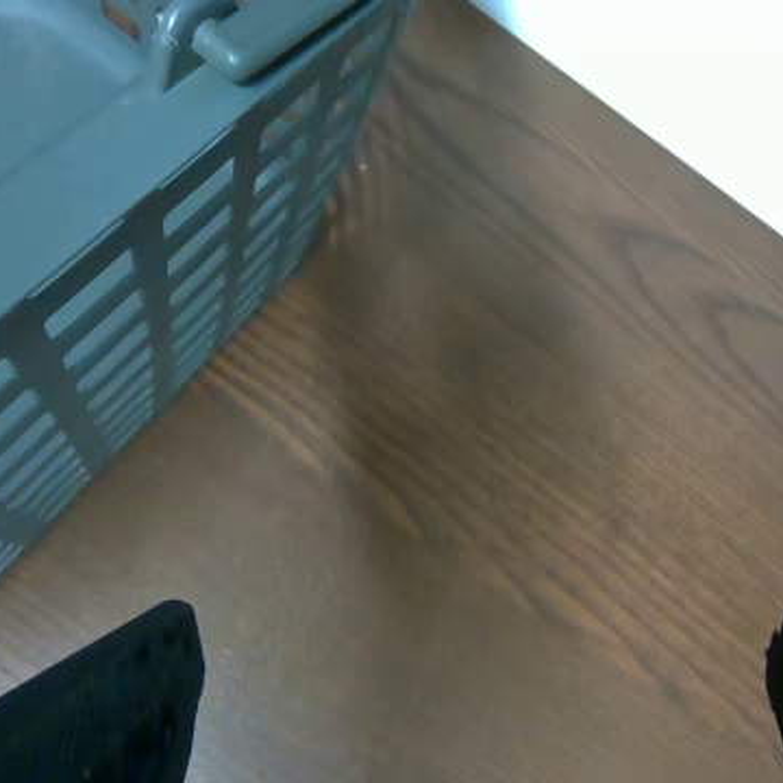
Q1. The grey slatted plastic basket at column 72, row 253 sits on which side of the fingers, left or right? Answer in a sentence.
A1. Measured against the claw, the grey slatted plastic basket at column 72, row 253 lies left.

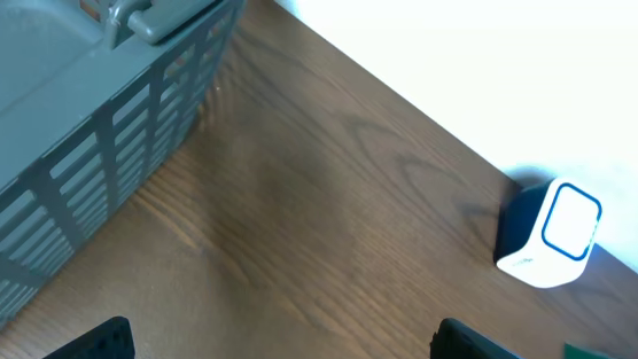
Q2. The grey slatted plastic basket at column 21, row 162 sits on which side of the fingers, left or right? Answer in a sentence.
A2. Measured against the claw, the grey slatted plastic basket at column 21, row 162 lies left.

